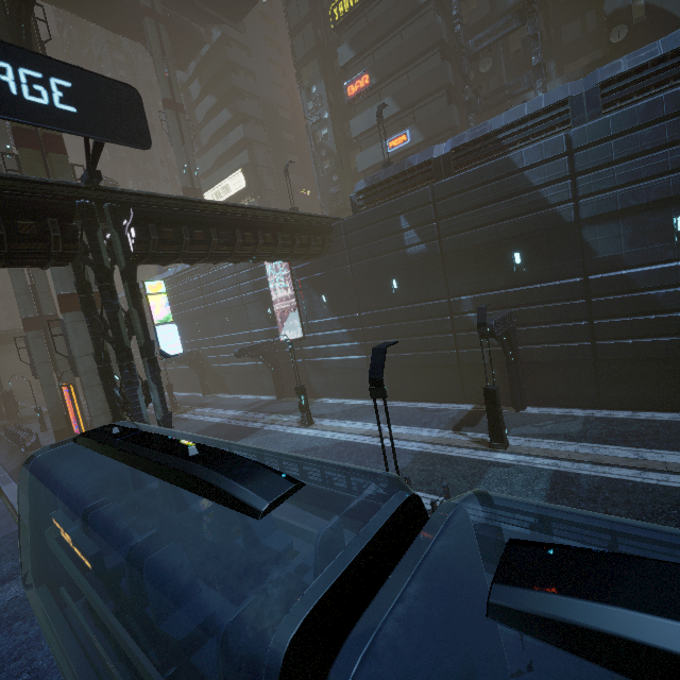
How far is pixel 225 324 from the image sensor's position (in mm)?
32125

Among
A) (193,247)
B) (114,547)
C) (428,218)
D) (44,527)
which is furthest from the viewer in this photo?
(428,218)

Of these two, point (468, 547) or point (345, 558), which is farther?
point (468, 547)

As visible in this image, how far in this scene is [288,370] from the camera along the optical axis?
27594 mm

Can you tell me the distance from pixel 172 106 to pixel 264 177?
11.7 meters

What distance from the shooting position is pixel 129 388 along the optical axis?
508 inches

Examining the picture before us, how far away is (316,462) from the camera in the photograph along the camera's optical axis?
15.2 m

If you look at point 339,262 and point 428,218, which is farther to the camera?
point 339,262

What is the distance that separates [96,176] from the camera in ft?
35.8

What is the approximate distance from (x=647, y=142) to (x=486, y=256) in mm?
6735

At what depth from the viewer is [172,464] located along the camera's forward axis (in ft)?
13.5

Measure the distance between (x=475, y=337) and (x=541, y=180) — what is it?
7615mm

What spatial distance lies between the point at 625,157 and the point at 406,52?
21.1 meters

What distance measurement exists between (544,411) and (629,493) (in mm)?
6681

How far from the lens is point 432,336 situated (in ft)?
63.2

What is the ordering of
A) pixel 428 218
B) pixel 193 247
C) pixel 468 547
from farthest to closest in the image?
1. pixel 428 218
2. pixel 193 247
3. pixel 468 547

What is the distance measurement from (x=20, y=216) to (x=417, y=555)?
14496mm

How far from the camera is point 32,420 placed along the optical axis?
134 feet

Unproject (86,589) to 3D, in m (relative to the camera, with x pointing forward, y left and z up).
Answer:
(4.54, 3.38, -3.33)

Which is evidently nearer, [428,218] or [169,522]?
[169,522]

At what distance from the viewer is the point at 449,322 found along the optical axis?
18500mm

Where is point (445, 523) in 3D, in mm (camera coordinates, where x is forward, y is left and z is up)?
(2775, -863, -1496)

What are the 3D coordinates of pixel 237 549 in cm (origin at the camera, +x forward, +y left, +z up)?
(521, 157, -321)
